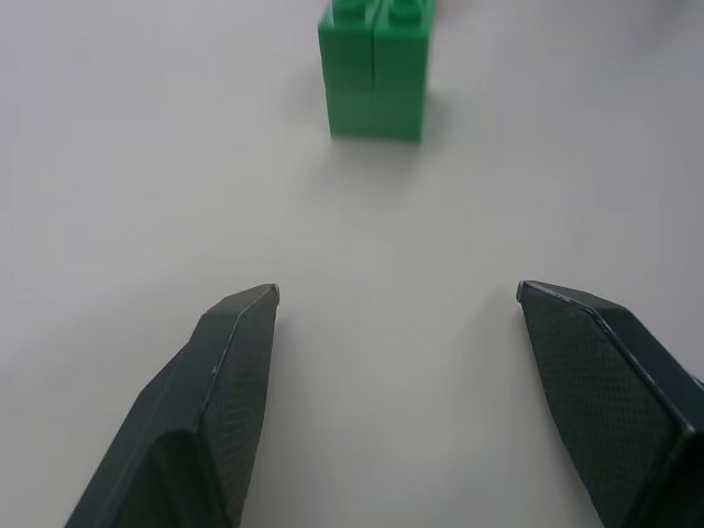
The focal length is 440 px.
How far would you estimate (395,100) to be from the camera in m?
0.128

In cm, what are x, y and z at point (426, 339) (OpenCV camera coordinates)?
(1.7, 1.7, 10.1)

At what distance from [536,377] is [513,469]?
0.82 inches

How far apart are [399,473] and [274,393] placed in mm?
31

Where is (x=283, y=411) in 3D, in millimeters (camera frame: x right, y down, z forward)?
(-15, 31, 93)

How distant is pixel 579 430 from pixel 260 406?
58mm

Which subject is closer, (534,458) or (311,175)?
(534,458)

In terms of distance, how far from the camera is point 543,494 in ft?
0.259

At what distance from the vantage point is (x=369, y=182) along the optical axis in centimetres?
13.0

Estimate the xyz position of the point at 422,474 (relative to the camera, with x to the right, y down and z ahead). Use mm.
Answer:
(14, 41, 84)

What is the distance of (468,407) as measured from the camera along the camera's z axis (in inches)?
3.58

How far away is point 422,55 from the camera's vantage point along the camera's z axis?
115 mm

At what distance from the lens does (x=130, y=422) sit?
0.194ft

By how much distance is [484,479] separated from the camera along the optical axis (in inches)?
3.24

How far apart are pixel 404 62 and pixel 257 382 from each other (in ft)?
0.299

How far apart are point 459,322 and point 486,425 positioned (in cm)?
2.4

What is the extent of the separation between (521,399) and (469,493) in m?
0.022

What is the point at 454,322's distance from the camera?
10.3 cm

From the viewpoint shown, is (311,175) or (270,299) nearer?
(270,299)

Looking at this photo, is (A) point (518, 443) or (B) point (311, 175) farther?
(B) point (311, 175)

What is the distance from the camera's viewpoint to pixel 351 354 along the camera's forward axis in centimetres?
10.0
